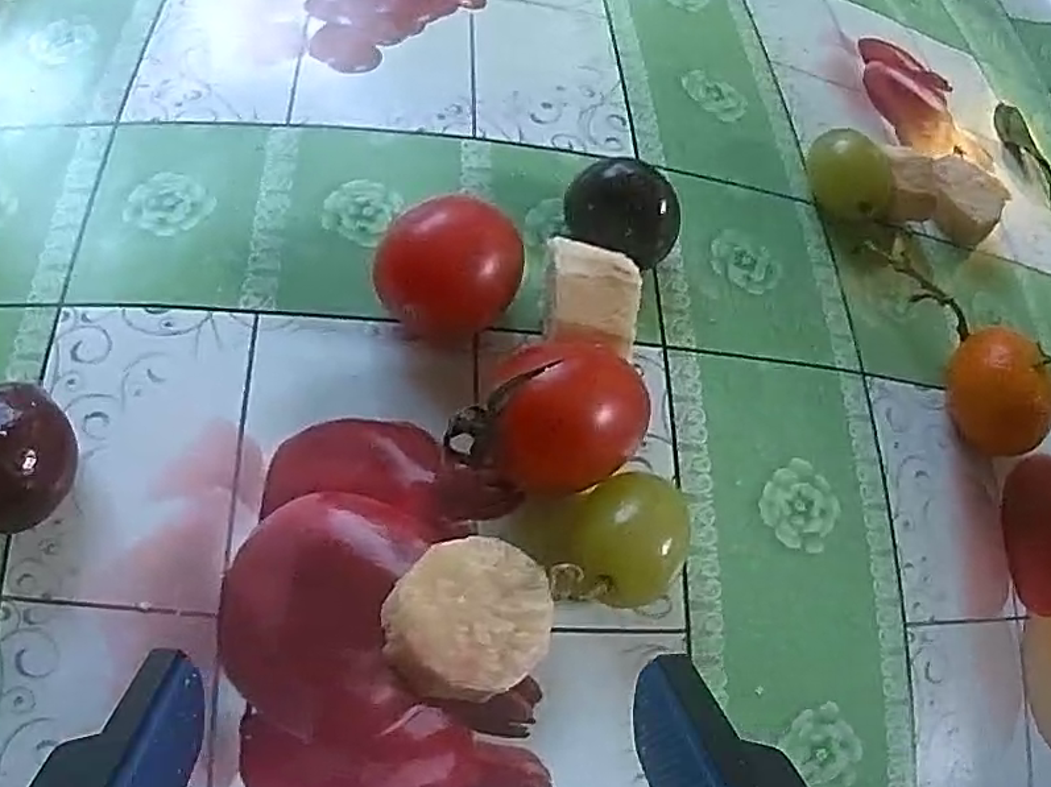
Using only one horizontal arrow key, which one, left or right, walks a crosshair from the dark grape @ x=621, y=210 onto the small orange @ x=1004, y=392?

Right.

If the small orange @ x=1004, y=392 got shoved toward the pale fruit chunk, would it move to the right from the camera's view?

No.

